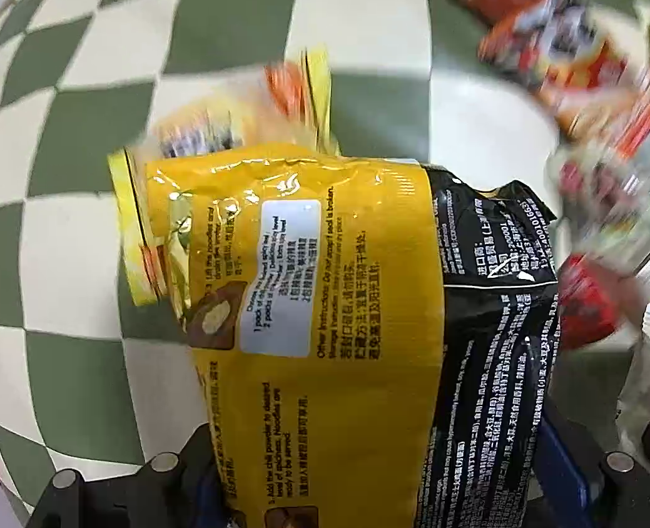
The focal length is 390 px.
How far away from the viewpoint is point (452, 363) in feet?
0.249

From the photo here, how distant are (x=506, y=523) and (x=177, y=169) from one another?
5.04 inches

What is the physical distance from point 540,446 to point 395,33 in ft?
0.705

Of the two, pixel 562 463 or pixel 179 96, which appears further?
pixel 179 96

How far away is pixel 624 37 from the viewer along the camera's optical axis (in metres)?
0.170

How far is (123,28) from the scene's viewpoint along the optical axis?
21.3 cm

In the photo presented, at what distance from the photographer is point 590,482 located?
5.6 centimetres

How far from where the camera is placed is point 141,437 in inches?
7.04

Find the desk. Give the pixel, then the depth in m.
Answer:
(361, 24), 0.196 m

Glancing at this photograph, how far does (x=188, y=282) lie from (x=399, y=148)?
13.2 centimetres

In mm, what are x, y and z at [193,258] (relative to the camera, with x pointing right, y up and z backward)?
(-29, 2, -81)

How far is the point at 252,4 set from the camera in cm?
20.8

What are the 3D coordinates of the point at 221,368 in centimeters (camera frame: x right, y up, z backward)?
(-2.2, -2.1, -7.4)

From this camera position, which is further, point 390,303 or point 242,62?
point 242,62

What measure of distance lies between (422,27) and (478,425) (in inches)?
8.38

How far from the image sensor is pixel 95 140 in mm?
201

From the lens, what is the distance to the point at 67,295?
192 millimetres

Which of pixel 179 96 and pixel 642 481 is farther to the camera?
pixel 179 96

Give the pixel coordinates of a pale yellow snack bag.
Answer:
(238,119)
